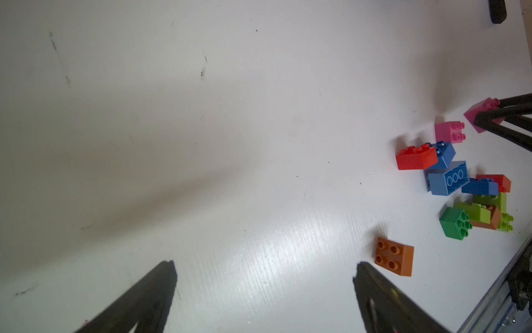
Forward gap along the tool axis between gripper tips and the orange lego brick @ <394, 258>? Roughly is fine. That'd be 9 centimeters.
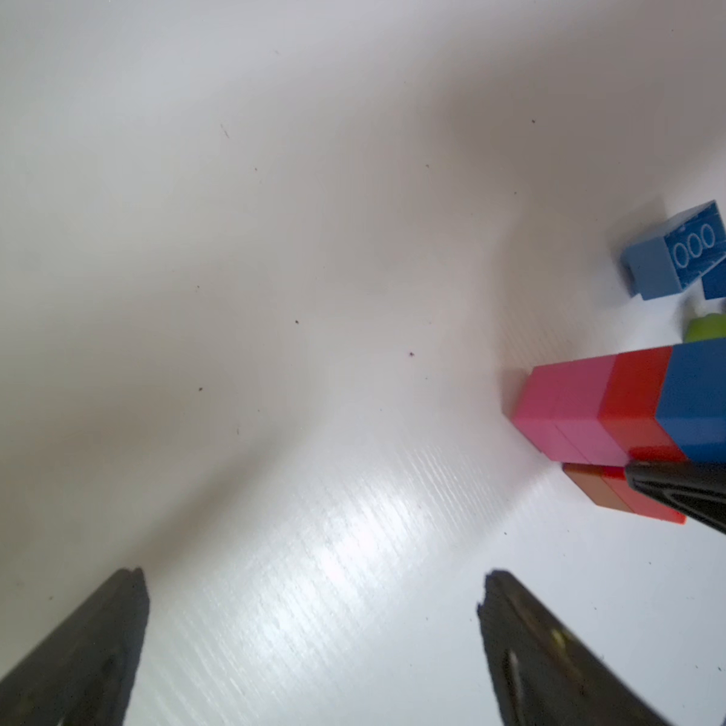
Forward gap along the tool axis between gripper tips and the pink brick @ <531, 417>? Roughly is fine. That'd be 9 centimeters.
